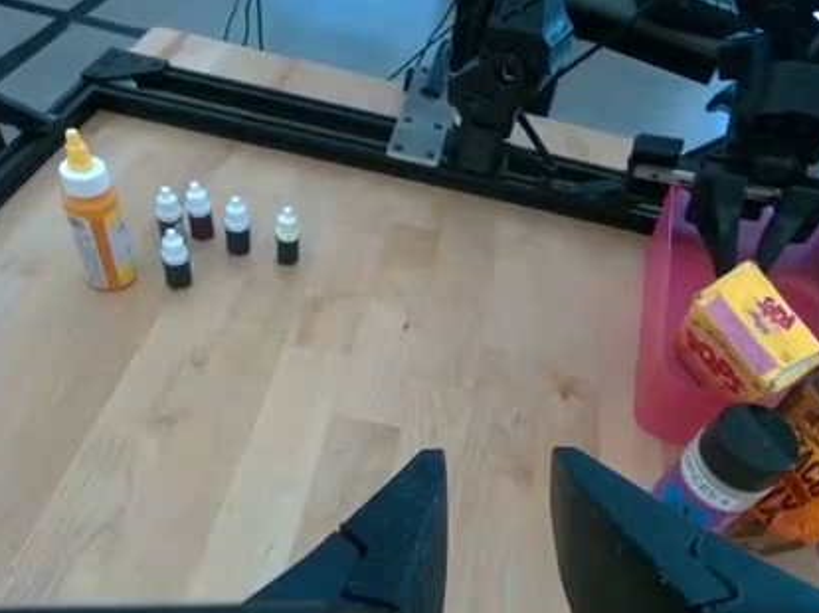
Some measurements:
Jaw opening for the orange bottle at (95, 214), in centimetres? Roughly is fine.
3

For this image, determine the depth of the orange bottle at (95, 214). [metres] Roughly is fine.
0.41

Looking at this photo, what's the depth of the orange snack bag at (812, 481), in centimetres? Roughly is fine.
37

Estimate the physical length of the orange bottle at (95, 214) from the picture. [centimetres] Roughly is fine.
11

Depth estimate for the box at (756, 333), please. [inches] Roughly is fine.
15

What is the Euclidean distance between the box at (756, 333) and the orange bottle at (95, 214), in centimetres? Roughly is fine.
42

